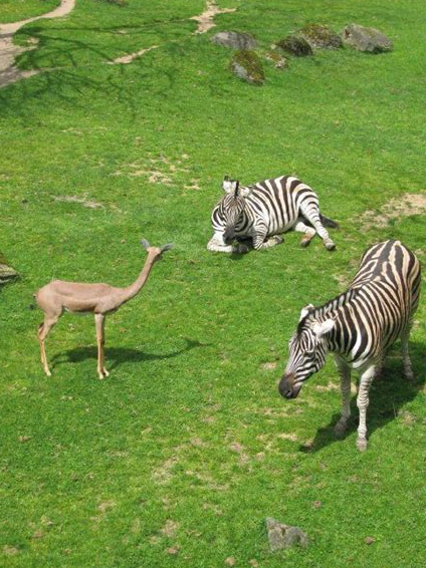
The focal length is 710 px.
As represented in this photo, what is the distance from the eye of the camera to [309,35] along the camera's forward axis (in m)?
29.5

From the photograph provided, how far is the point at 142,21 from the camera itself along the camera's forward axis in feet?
103

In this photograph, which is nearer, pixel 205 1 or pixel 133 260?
pixel 133 260

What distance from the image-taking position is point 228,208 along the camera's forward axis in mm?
15310

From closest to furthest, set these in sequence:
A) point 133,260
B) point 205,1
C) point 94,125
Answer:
point 133,260
point 94,125
point 205,1

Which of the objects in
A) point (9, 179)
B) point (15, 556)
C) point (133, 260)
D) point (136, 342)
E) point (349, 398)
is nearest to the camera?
point (15, 556)

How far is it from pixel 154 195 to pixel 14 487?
9.94 m

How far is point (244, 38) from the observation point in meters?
27.7

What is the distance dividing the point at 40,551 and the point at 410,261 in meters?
6.55

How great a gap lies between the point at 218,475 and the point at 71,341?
4074mm

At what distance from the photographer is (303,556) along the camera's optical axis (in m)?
8.27

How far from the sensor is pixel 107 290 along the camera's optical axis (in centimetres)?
1102

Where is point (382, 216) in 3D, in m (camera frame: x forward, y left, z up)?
(17.55, -4.18, 1.67)

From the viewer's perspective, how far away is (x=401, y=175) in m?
19.9

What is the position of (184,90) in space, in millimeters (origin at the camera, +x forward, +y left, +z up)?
(24375, 984, 6646)

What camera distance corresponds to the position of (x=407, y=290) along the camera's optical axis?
10519 millimetres

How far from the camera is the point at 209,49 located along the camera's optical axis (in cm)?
2712

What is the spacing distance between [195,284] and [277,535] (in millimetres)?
6754

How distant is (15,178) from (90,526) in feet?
38.2

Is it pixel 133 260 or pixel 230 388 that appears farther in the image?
pixel 133 260

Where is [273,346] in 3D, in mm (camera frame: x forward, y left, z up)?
(12286, -1046, -1081)

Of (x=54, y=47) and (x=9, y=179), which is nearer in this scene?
(x=9, y=179)

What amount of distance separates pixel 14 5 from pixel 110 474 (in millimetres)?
28645
